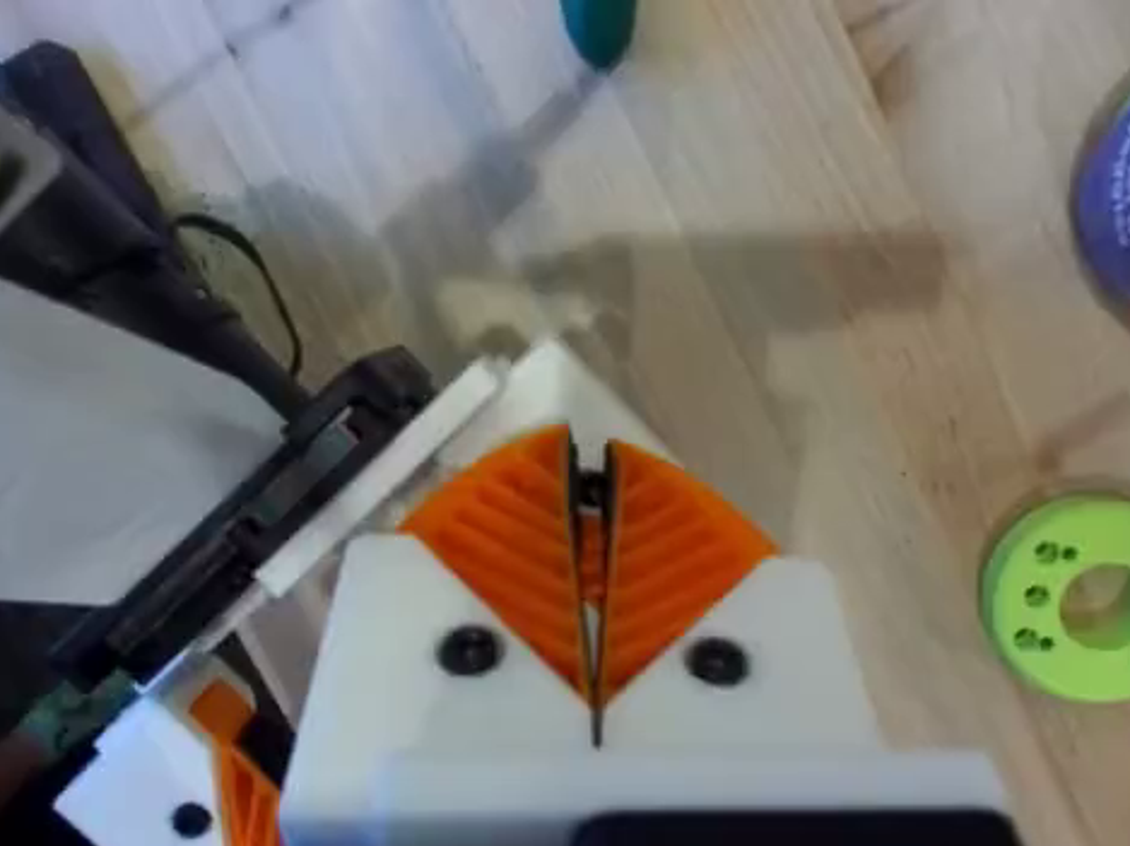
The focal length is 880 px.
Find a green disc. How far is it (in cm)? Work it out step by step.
Position in the image: (1102, 659)
Endpoints: (1098, 497), (1098, 700)
Apparent size = 700 - 497 = 203 px
Physical size: about 8.7 cm
Depth = focal length * physical size / apparent size = 880 * 8.7 / 203 = 37.7 cm
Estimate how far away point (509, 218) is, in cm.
37.3
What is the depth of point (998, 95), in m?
0.351
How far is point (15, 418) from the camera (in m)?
0.140
